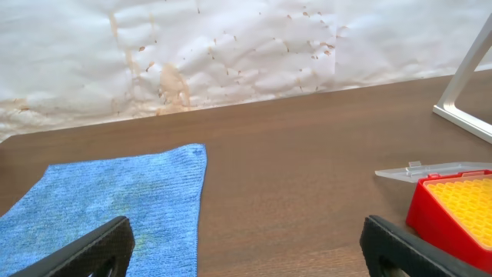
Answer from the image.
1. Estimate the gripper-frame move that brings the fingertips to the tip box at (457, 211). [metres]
right by 0.186 metres, down by 0.081 metres and forward by 0.110 metres
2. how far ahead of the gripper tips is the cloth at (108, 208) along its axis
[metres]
0.189 metres
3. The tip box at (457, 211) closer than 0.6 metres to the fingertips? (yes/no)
yes
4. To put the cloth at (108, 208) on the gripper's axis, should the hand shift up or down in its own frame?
down
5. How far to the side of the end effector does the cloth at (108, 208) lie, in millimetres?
left by 202 millimetres
